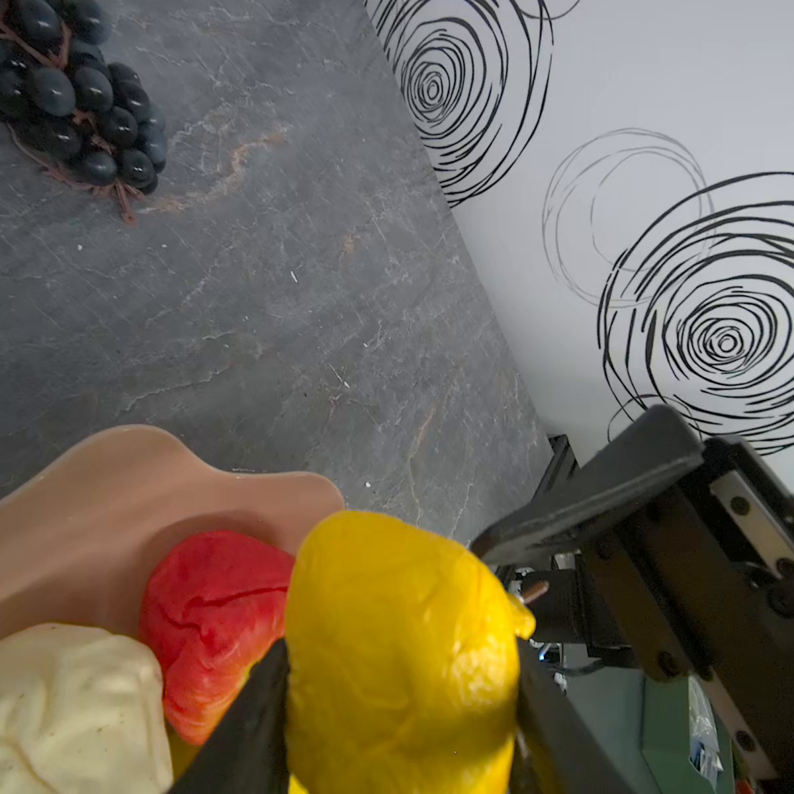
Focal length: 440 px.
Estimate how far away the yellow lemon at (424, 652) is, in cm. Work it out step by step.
Physical span ≈ 3.8 cm
Edges: (288, 652), (516, 652)
Apparent span = 516 - 288 = 228 px
Distance from the camera = focal length × physical span / apparent span = 440 × 3.8 / 228 = 7.3 cm
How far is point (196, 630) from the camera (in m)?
0.162
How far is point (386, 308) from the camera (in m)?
0.434
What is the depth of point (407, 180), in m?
0.534
